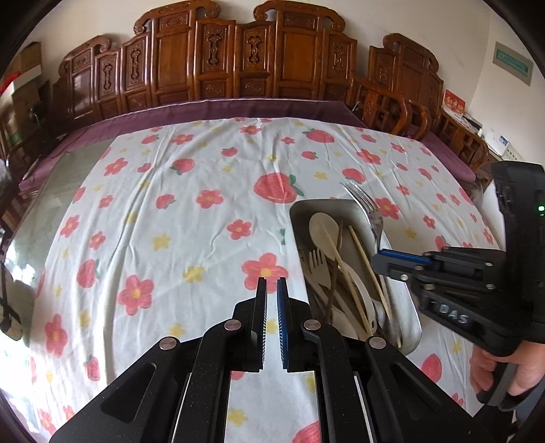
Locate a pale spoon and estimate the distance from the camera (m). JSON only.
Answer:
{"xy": [321, 226], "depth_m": 0.273}

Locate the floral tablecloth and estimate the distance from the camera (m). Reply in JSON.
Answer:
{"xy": [177, 218], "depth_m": 0.299}

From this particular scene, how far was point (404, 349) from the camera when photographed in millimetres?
175

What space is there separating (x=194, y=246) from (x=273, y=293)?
0.406ft

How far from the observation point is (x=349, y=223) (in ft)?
0.992

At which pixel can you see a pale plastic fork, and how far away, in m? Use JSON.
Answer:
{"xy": [315, 260], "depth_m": 0.254}

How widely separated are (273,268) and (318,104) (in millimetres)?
1056

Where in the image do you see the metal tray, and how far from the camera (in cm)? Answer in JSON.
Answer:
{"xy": [408, 316], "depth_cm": 18.8}

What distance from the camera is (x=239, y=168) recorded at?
1.248ft

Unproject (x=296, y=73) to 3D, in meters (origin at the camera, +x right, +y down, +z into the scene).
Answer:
(0.139, -0.889, 0.922)

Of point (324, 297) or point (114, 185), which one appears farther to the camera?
point (114, 185)

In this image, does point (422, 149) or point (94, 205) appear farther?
point (422, 149)

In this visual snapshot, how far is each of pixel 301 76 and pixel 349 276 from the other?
1165 millimetres

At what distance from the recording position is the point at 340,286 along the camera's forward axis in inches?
9.29

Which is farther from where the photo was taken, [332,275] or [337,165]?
[337,165]

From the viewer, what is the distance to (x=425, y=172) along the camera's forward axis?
0.471m

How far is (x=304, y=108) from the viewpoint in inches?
35.42

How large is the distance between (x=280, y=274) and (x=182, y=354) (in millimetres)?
197

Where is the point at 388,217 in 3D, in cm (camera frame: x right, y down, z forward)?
(21.1, -2.7, 33.8)

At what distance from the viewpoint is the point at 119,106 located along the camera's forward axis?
0.858 meters

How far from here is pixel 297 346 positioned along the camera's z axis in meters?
0.074
